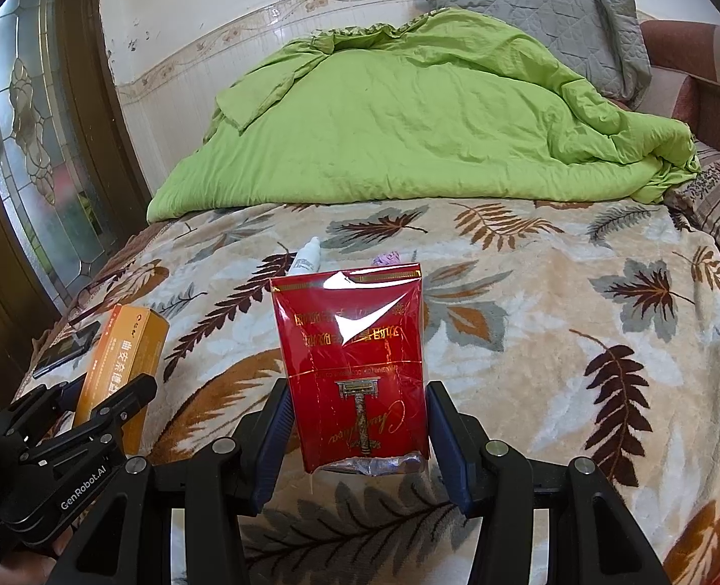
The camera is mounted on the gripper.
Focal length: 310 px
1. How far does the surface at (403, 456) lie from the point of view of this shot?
The depth is 9.9 cm.
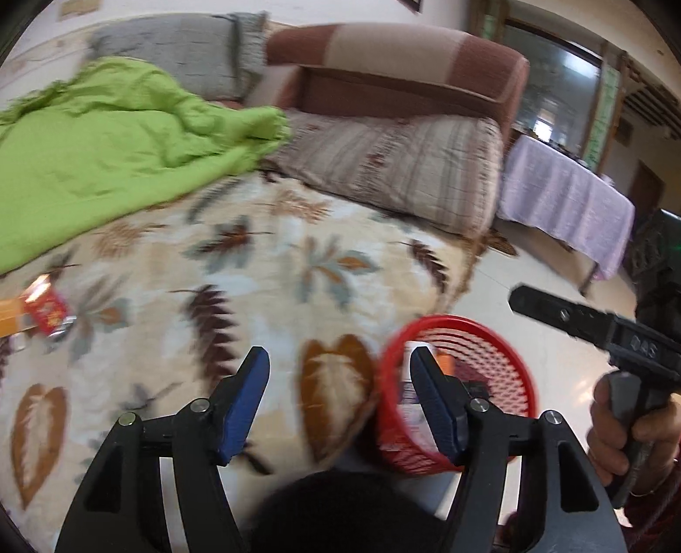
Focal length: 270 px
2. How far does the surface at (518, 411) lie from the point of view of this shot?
The depth is 25.3 cm.
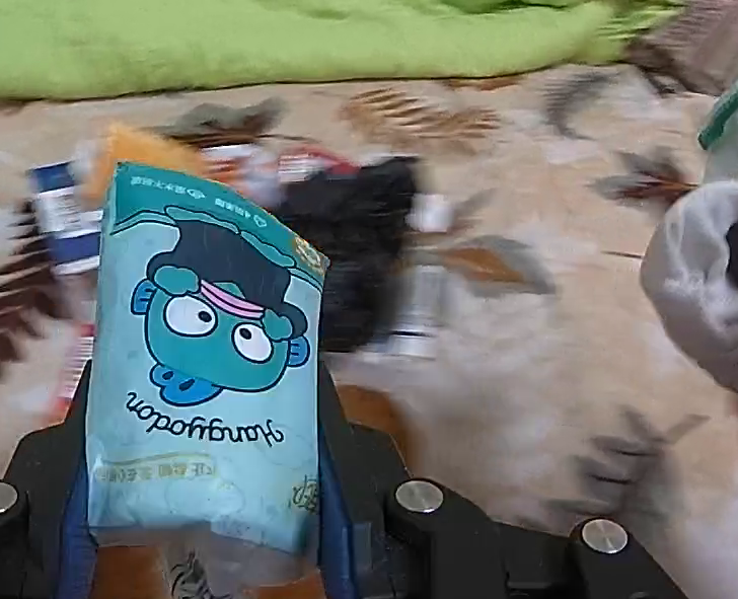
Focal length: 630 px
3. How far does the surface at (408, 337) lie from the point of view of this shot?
The depth is 25.8 cm.
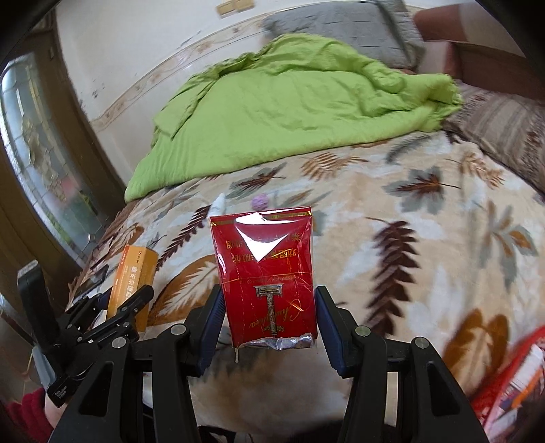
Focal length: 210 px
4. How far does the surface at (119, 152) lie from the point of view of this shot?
The depth is 99.8 cm.
